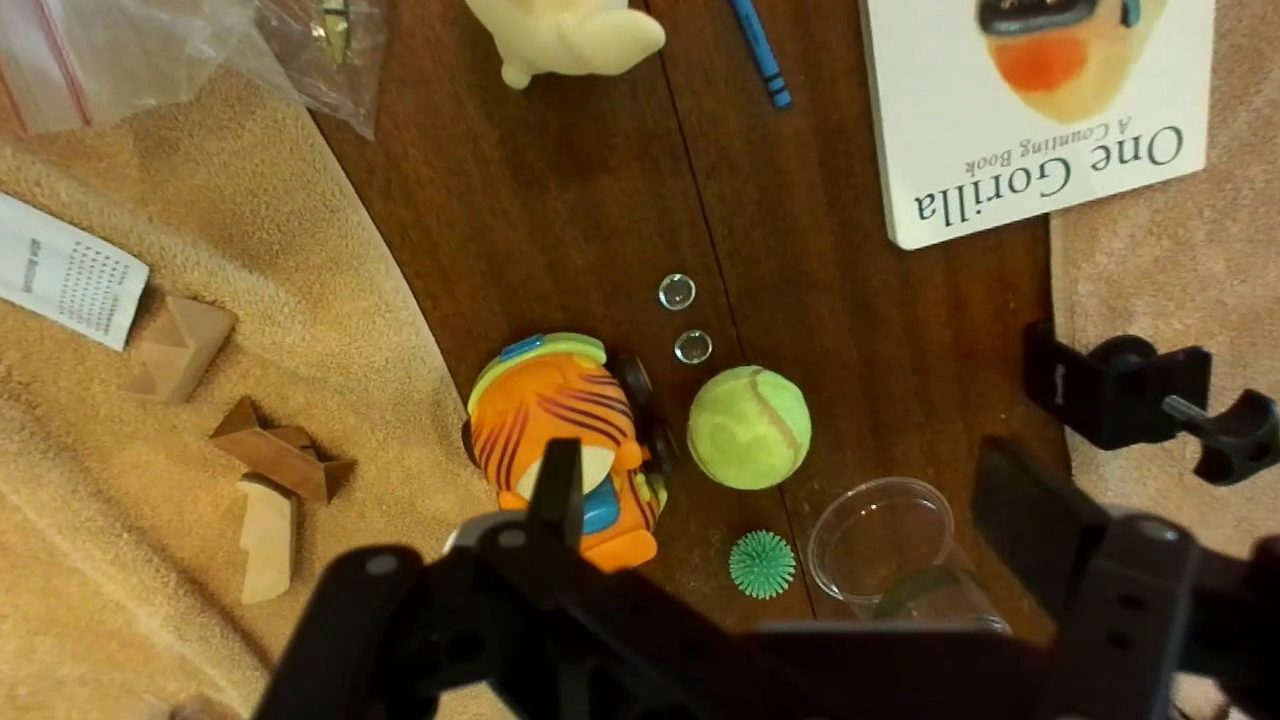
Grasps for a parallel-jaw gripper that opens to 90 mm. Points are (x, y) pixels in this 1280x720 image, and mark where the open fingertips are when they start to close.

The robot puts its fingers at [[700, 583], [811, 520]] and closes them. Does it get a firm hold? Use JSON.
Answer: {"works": true}

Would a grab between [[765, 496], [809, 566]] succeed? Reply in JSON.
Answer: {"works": false, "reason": "slips"}

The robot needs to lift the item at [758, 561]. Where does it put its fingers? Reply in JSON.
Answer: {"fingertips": [[701, 582], [811, 522]]}

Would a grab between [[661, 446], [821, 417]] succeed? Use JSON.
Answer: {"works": true}

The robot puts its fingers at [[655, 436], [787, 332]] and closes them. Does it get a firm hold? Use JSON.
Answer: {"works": false, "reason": "slips"}

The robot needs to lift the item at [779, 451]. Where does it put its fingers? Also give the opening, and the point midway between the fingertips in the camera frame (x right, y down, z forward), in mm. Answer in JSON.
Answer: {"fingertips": [[673, 462], [812, 373]], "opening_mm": 84, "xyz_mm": [50, 27, 377]}

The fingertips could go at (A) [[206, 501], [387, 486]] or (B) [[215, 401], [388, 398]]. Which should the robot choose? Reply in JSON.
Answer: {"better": "A", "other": "slips"}

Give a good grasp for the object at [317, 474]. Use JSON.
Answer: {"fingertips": [[227, 497], [370, 489]]}

